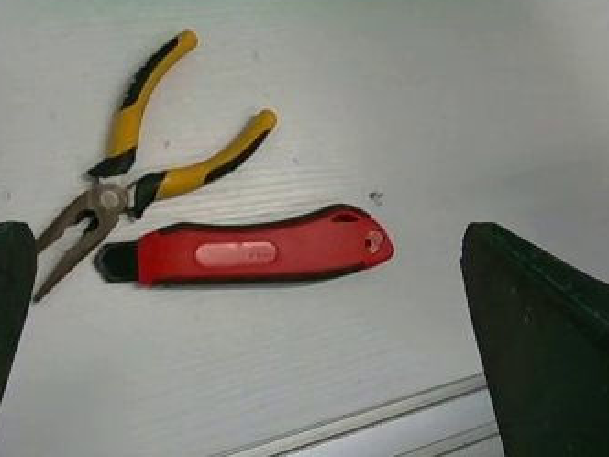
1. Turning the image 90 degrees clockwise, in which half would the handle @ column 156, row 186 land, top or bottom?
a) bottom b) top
b) top
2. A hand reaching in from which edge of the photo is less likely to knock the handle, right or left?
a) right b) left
a) right
